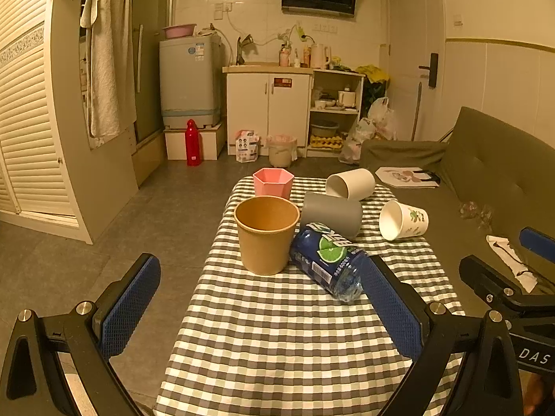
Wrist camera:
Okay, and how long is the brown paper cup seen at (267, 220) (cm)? Physically, the brown paper cup seen at (267, 220) is about 11cm in length.
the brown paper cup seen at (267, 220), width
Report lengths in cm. The width of the brown paper cup seen at (267, 220) is 7cm.
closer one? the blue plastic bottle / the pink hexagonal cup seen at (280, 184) Of the blue plastic bottle and the pink hexagonal cup seen at (280, 184), the camera is closer to the blue plastic bottle.
